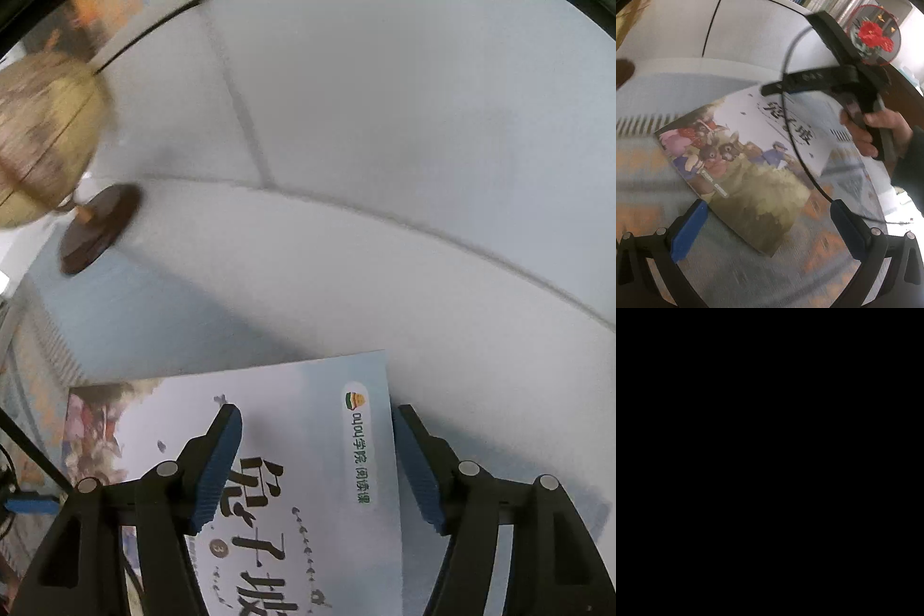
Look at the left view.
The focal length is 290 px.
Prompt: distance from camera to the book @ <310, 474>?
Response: 4.5 in.

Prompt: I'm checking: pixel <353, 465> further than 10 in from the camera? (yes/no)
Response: No.

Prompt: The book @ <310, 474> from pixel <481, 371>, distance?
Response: 3.8 in.

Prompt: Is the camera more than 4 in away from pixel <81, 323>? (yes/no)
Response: Yes.

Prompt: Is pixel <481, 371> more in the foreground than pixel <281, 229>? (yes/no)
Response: Yes.

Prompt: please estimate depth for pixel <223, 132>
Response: 7.2 in.

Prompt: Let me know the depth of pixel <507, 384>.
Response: 4.6 in.

